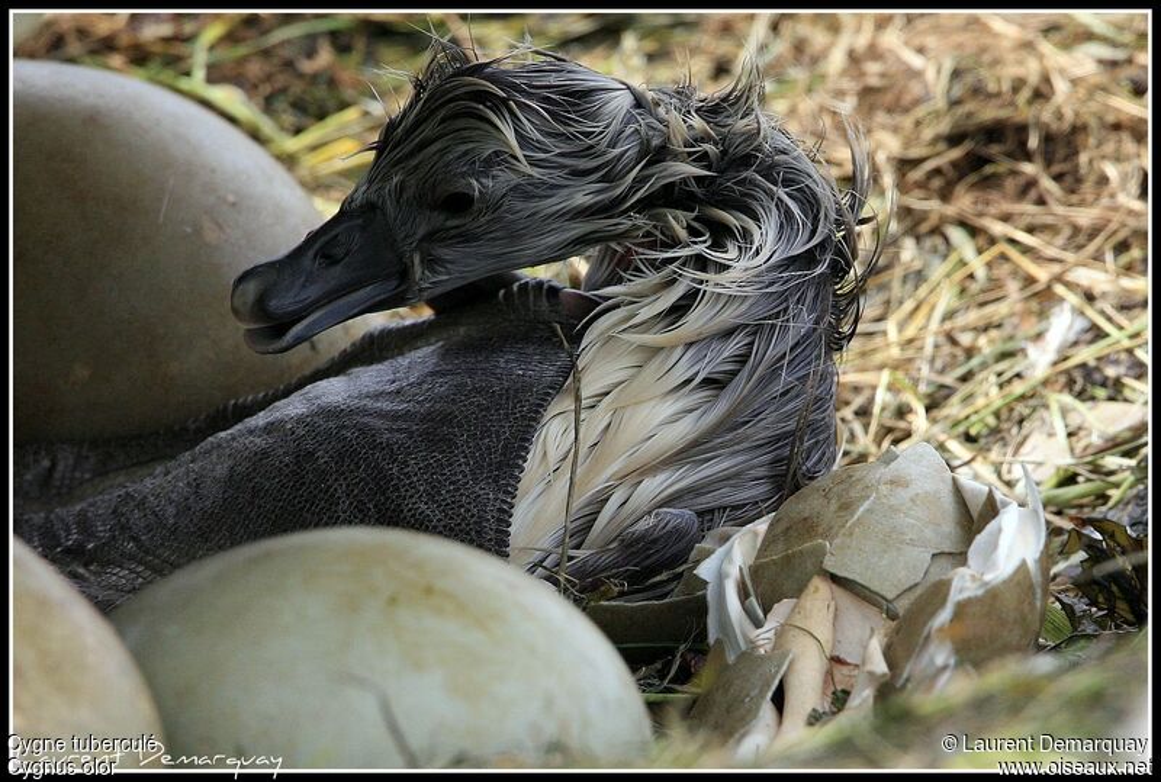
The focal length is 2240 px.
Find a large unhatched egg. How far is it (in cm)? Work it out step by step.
Location: (378, 657)
Endpoints: (121, 631), (634, 688)
Size in the image = √((634 - 121)² + (688 - 631)²) = 516 px
Physical size ≈ 9.8 cm
Depth = focal length · physical size / size in the image = 2240 · 9.8 / 516 = 42.5 cm
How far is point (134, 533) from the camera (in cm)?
59.4
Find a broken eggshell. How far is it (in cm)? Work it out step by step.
Location: (899, 541)
Endpoints: (710, 631), (1044, 536)
Size in the image = √((1044 - 710)² + (631 - 536)²) = 347 px
Physical size ≈ 7.8 cm
Depth = focal length · physical size / size in the image = 2240 · 7.8 / 347 = 50.4 cm
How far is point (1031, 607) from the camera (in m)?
0.48
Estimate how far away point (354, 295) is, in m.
0.57
